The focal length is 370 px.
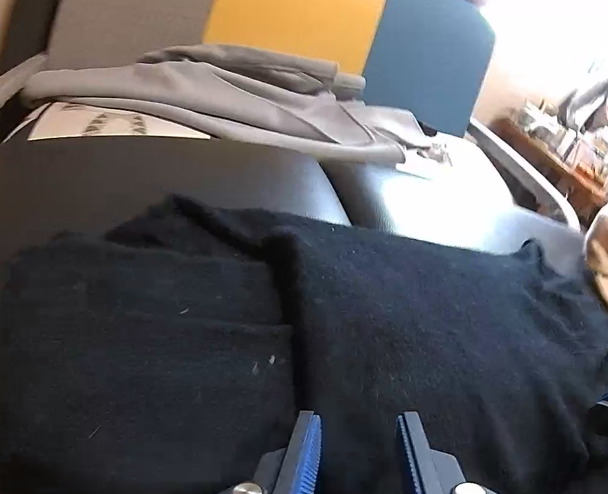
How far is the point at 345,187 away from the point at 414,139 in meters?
0.473

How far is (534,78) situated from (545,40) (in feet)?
0.640

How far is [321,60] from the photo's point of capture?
2.297 ft

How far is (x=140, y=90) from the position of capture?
567 millimetres

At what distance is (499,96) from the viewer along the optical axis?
1.240 metres

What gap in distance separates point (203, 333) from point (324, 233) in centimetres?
9.6

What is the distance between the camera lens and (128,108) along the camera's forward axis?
558 millimetres

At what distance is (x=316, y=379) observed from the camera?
136 mm

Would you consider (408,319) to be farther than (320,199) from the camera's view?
No

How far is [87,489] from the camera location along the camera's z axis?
85 mm

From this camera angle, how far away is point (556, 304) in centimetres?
24.2

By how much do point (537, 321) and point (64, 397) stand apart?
0.272m

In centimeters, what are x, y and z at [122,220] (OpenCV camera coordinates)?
(-12.4, -2.3, 23.0)

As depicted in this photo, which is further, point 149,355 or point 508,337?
point 508,337

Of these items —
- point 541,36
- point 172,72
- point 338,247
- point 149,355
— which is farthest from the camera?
point 541,36

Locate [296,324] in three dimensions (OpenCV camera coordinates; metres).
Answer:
(-0.003, 0.033, 0.158)

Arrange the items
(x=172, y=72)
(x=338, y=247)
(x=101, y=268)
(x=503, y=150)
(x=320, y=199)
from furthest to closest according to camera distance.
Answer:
(x=503, y=150) > (x=172, y=72) > (x=320, y=199) > (x=338, y=247) > (x=101, y=268)

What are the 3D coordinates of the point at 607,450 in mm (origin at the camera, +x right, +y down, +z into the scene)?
(185, 116, 141)

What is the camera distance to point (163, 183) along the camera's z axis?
0.275 m

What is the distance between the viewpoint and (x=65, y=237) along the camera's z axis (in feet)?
0.546

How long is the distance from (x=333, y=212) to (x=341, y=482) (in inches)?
8.85

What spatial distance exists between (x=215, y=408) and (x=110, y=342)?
5.1cm

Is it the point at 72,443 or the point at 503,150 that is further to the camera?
the point at 503,150
